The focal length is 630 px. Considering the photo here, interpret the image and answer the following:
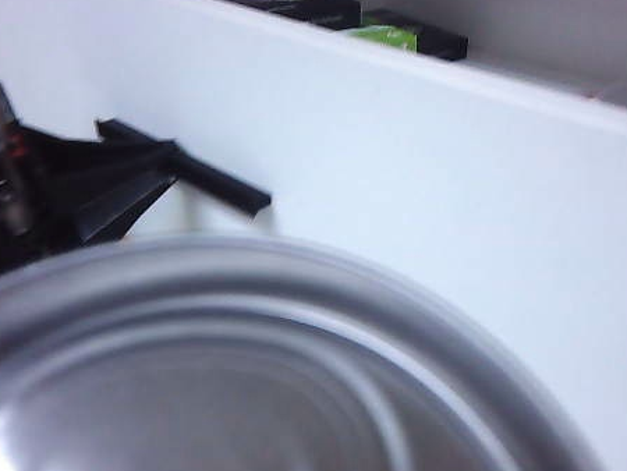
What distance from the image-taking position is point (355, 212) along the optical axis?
30.5 cm

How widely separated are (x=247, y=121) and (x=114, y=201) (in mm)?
96

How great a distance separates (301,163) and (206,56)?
7.5cm

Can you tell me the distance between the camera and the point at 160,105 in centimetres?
37.9

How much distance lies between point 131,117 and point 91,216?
0.260 feet

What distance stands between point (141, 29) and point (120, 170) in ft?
0.255

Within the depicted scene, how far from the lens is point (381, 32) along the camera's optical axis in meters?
0.590

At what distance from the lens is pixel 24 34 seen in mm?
446

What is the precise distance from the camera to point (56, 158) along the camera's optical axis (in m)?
0.364

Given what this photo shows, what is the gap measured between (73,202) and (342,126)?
15.7cm

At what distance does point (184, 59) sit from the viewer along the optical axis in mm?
345

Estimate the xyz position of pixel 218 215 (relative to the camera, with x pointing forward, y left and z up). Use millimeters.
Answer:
(395, 59, 12)

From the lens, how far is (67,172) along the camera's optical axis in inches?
14.49

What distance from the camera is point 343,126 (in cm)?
28.8

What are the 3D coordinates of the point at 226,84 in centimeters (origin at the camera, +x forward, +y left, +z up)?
(33.0, 4.4, 7.7)

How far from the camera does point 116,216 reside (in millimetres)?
375

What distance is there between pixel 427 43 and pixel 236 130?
0.359 metres

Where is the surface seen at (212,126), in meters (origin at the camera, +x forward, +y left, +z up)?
(0.353, 0.055, 0.060)
